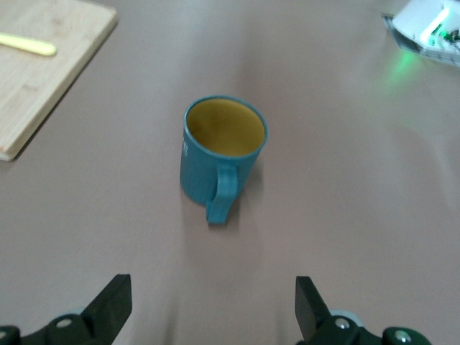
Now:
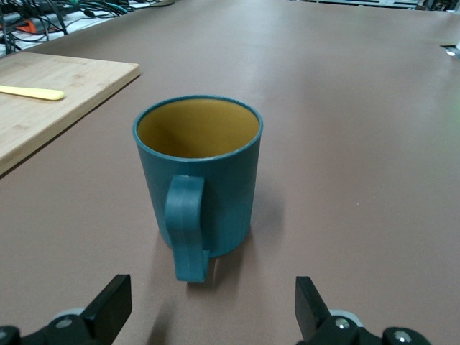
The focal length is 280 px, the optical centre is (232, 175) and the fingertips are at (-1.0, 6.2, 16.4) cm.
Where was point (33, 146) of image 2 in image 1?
[47, 109]
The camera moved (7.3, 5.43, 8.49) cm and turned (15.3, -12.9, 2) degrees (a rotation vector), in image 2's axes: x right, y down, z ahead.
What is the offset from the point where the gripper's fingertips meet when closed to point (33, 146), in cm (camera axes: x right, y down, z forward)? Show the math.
Match in image 1: (47, 109)
Lens distortion: small
Corrected for the turn = (47, 109) rotated by (-15.3, 12.9, -2) degrees = (129, 193)
Disparity in x = 129 − 33 = 96 px
Pixels from centre = 129 − 232 = -103 px
Depth = (focal length × move right − pixels from centre × move ahead) / disparity = (280 × 7.3 − (-103) × 8.49) / 96 = (2044 − (-874.47)) / 96 = 2918.47 / 96 = 30.4 cm
Right of the camera ≈ -21.9 cm
Down from the camera ≈ -3.2 cm
From the fingertips = (right, down, depth) − fingertips = (-21.9, -3.2, 30.4) − (-1.0, 6.2, 16.4) = (-20.9, -9.4, 14.0) cm
Between the fingers? no
